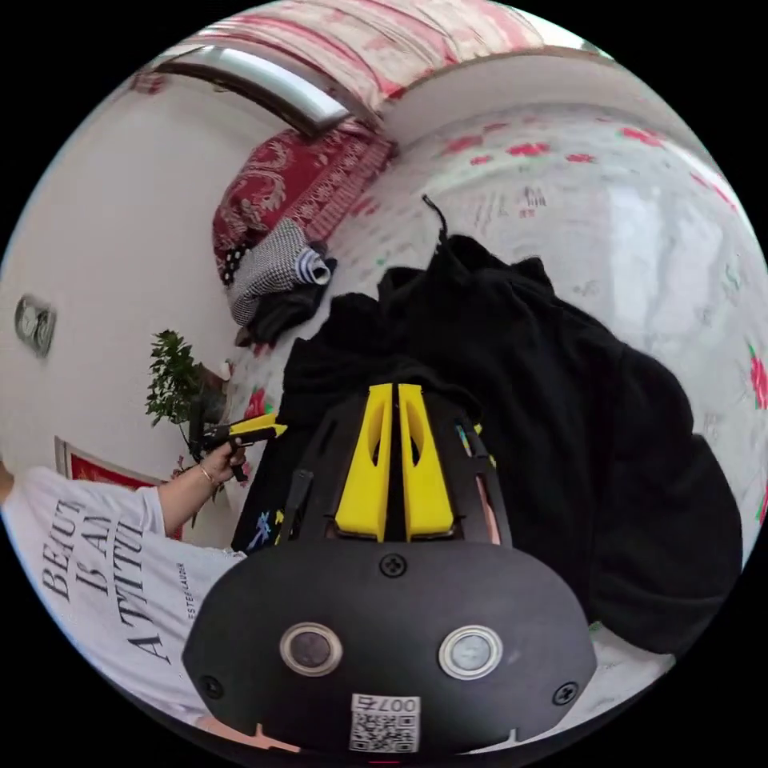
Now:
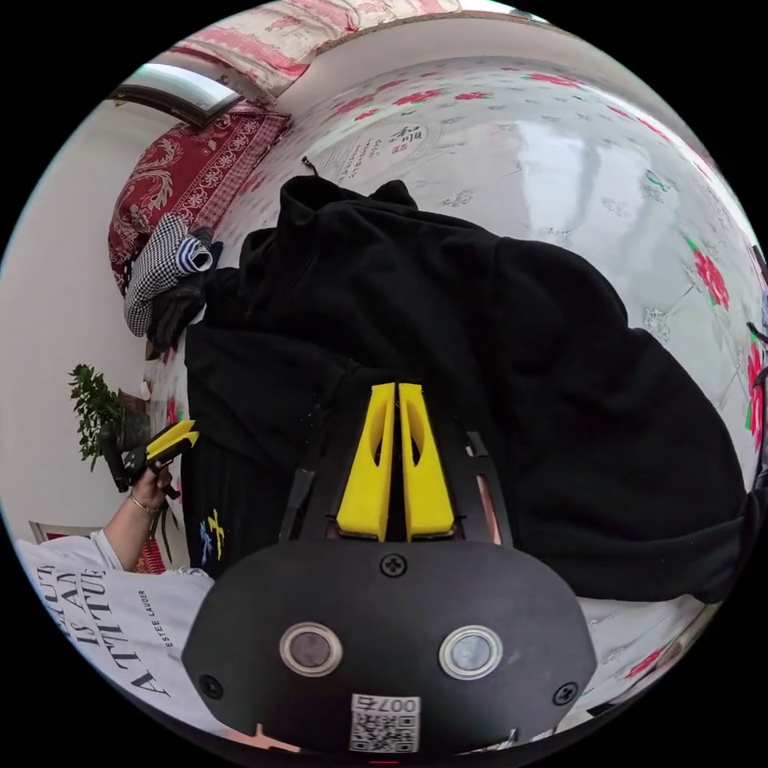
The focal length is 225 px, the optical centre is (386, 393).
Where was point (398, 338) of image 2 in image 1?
[534, 410]
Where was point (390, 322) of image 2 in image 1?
[529, 395]
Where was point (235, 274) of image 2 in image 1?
[375, 305]
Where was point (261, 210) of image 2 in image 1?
[380, 239]
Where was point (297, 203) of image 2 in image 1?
[456, 260]
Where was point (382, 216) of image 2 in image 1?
[530, 295]
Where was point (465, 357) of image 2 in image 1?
[581, 437]
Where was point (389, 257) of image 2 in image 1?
[533, 336]
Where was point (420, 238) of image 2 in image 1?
[560, 326]
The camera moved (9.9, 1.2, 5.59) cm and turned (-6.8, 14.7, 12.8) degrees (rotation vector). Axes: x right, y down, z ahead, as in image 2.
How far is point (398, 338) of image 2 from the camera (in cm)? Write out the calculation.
Match in image 1: (534, 410)
Lens distortion: too large to triangulate
Estimated depth ≈ 22.3 cm
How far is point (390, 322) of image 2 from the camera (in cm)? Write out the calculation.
Match in image 1: (529, 395)
Lens distortion: too large to triangulate
Estimated depth ≈ 22.7 cm
